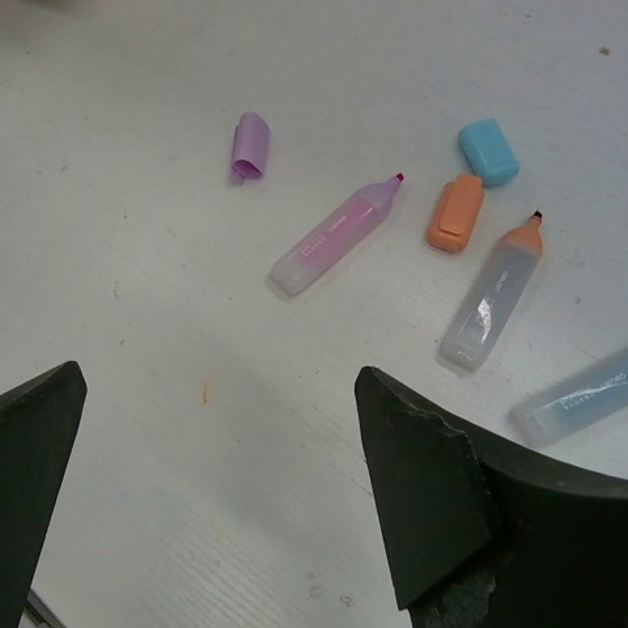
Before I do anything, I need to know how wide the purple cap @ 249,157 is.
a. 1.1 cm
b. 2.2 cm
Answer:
b
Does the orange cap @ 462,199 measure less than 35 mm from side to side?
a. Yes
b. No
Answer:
a
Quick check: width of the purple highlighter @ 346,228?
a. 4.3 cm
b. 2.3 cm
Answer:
b
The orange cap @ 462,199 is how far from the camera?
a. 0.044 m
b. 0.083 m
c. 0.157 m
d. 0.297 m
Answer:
d
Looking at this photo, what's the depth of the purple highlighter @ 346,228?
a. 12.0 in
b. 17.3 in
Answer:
a
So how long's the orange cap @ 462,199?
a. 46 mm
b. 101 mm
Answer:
a
